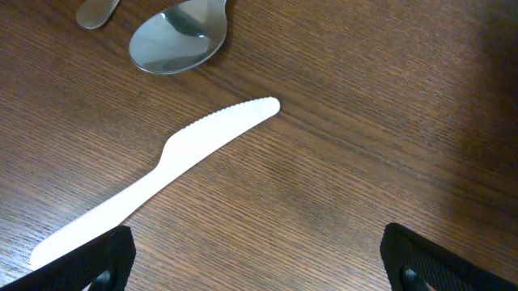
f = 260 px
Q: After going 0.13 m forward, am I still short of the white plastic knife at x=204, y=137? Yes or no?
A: No
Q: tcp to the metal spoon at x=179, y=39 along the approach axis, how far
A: 9.1 cm
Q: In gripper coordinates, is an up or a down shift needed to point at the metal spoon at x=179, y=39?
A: Up
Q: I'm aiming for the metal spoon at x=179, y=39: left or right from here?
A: Left
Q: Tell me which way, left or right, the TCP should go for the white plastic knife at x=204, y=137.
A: Left
